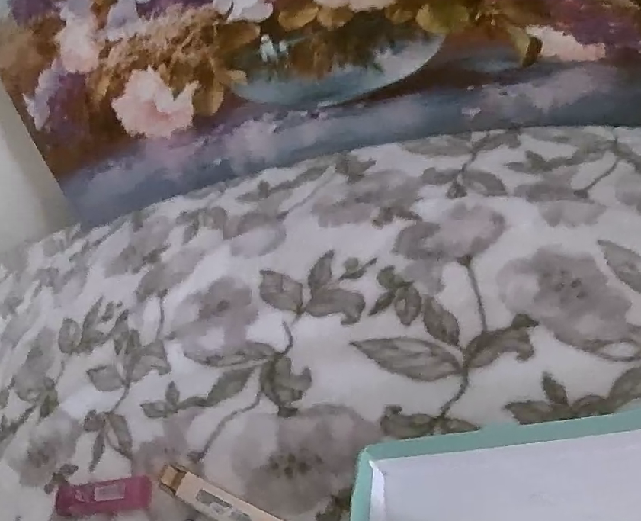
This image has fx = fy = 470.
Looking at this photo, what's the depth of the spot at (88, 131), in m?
0.412 m
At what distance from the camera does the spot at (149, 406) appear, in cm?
27.5 cm
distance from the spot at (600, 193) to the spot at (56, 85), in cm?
46.9 cm
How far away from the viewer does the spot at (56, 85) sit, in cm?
38.3 cm
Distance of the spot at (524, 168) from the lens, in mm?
313 mm
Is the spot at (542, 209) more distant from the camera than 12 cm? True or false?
true
